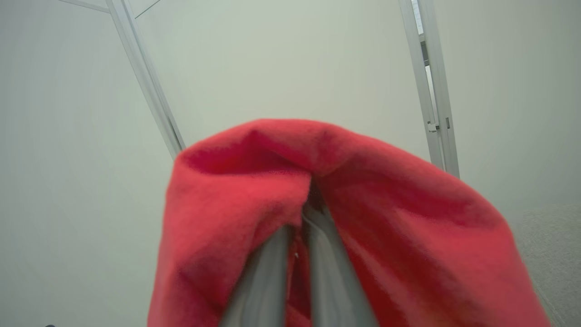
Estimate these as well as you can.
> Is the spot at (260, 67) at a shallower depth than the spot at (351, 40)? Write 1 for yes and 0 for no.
0
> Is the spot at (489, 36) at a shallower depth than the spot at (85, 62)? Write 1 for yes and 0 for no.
1
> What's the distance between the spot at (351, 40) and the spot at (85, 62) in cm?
88.7
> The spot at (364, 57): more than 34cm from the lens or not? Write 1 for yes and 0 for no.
1
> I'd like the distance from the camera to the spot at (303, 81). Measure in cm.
80.1
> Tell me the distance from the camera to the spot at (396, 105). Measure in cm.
72.9
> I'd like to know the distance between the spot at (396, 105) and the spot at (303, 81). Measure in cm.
32.8
